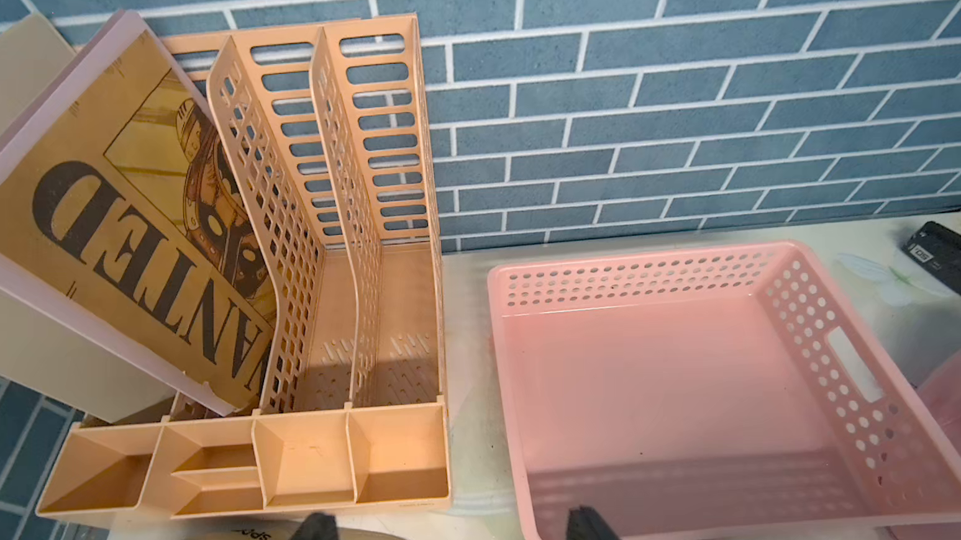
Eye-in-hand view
**How far ahead, along the approach direction, is the pink basket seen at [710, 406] from the gripper fingers in cm? Reply in plain English.**
I'd say 26.9 cm.

**How far should you strafe to line up with the pink basket in cm? Reply in plain English.**
From here, 27.0 cm right.

